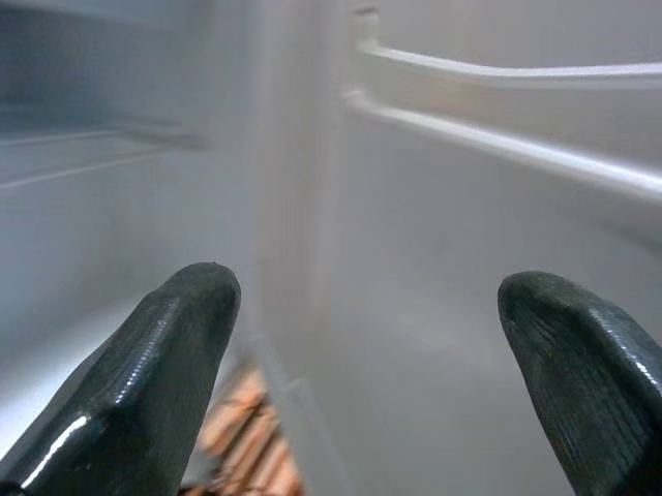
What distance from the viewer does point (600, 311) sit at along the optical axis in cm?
7.3

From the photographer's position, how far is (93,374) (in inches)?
2.36

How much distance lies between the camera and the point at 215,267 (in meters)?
0.10

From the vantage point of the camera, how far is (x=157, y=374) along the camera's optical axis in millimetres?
62

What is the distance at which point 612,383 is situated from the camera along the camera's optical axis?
63mm

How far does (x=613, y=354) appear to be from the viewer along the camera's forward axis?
65mm

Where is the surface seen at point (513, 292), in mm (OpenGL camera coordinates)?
(40, -10, -94)

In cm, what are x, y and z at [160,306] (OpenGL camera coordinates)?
(-3.0, -1.0, -7.3)

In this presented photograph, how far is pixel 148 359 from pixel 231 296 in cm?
3.2

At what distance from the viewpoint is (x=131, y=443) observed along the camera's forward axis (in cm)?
5.8

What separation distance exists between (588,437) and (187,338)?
6.8cm

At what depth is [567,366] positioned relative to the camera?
0.240ft

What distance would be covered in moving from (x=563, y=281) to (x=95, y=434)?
88mm

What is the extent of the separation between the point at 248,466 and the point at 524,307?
33.3 cm

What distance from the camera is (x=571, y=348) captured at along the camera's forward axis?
0.07 meters

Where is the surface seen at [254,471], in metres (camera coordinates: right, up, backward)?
(-0.066, -0.187, -0.348)
